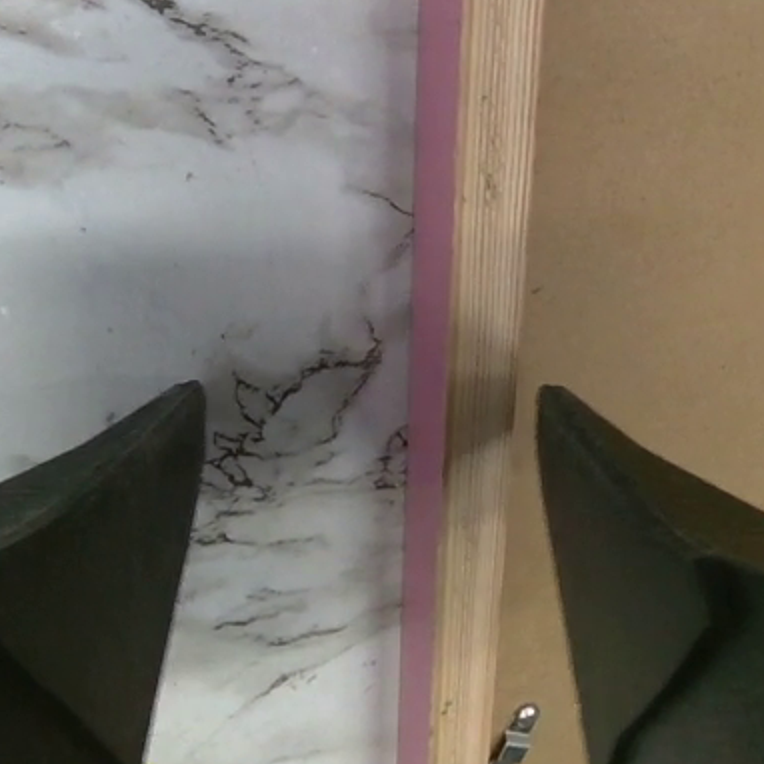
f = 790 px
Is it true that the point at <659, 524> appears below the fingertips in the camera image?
Yes
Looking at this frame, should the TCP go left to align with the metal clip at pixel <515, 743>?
No
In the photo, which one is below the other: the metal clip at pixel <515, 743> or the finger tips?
The metal clip at pixel <515, 743>
